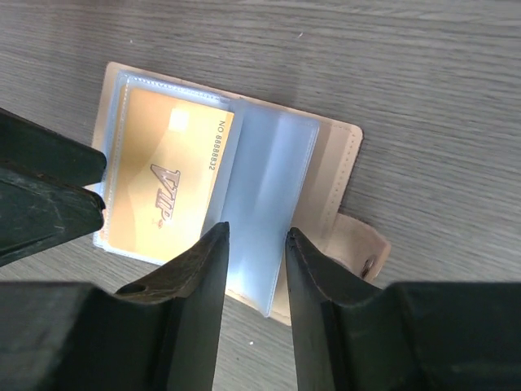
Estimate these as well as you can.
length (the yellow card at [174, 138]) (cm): 8.5
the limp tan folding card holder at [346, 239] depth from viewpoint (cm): 15.0
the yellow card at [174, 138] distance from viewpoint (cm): 16.2
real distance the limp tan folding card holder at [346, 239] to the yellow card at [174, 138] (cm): 9.9
